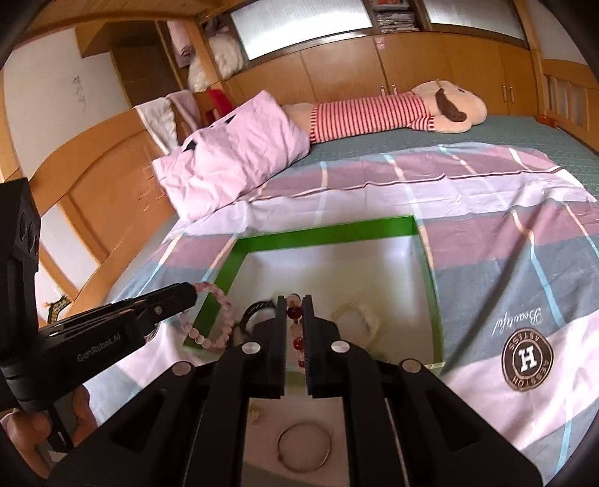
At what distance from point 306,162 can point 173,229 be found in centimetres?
53.3

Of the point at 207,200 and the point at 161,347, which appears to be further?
the point at 207,200

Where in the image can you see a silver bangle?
(305, 446)

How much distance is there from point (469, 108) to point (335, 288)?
0.933 meters

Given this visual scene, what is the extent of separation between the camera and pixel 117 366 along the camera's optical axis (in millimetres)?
310

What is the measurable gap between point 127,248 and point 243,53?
1.180 meters

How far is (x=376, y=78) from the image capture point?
880mm

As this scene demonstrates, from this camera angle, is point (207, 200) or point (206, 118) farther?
point (206, 118)

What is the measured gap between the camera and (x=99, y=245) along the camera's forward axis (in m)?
0.479

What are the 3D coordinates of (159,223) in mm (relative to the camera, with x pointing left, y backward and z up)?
(472, -697, 74)

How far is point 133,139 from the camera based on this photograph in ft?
1.891

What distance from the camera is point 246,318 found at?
0.306 meters

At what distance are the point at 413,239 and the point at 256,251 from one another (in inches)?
9.80

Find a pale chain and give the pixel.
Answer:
(359, 311)

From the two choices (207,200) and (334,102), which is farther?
(334,102)

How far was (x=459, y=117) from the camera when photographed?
61.3 centimetres

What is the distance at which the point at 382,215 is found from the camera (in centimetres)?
42.0

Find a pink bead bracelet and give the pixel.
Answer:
[210, 318]

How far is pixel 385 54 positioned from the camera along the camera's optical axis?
0.780 metres

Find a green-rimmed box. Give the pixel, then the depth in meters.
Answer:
(330, 230), 0.325 meters

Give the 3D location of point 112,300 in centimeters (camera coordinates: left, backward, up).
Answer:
(50.0, -47.0, -15.2)
